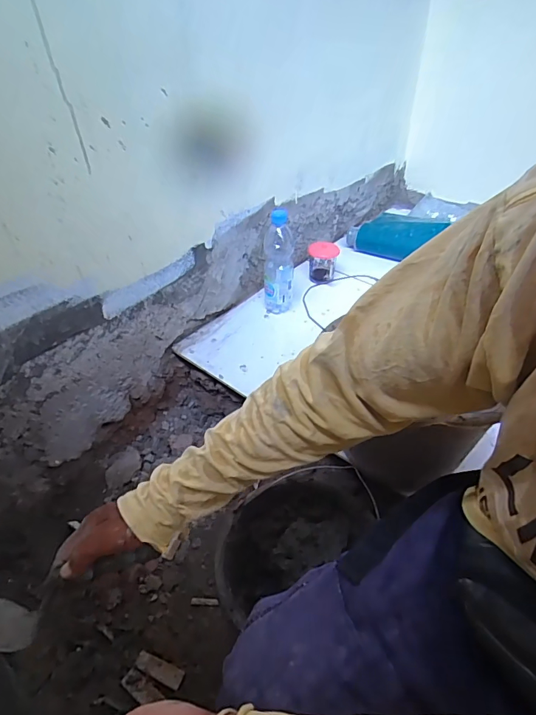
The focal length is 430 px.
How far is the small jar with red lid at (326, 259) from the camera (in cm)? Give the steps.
Endpoints: (324, 241), (324, 283)
Real size ≈ 10.7 cm
Apparent size = 283 - 241 = 42 px
Distance from the camera = focal length × real size / apparent size = 430 × 10.7 / 42 = 109.5 cm
